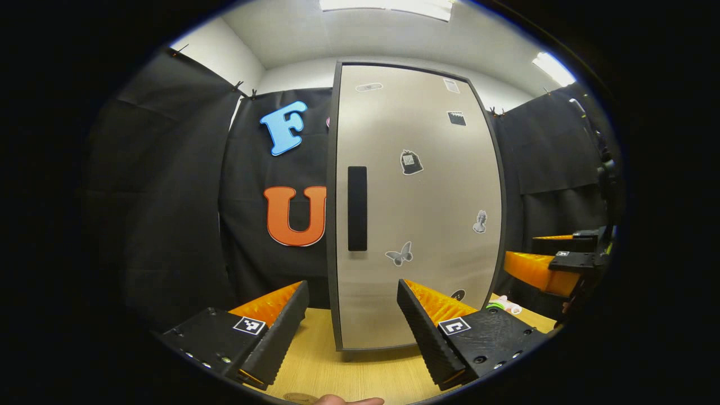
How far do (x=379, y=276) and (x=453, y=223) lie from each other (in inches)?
6.65

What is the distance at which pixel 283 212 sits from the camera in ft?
2.361

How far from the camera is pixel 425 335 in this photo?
71 mm

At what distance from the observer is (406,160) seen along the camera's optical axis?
295 mm

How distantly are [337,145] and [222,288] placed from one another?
2.852 feet

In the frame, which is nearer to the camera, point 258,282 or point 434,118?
point 434,118

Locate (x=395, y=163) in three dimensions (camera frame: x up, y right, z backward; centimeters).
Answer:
(8.0, 6.3, -29.4)

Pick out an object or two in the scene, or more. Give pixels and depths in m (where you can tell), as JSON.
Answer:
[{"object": "cabinet", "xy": [416, 208], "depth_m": 0.291}, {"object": "dark vertical handle", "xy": [357, 208], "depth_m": 0.288}, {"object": "butterfly", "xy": [400, 256], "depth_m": 0.287}, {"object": "wooden table", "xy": [349, 377]}]

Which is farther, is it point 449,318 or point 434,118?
point 434,118

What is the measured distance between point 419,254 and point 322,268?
0.523m

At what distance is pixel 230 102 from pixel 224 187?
1.743ft

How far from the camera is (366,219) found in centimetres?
28.7

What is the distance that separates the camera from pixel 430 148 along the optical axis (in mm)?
297

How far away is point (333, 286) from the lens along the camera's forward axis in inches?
11.07

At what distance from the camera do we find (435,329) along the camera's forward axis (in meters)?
0.067

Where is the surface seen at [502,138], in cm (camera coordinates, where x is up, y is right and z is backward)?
(47.5, 91.3, -78.8)

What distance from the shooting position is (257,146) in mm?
745
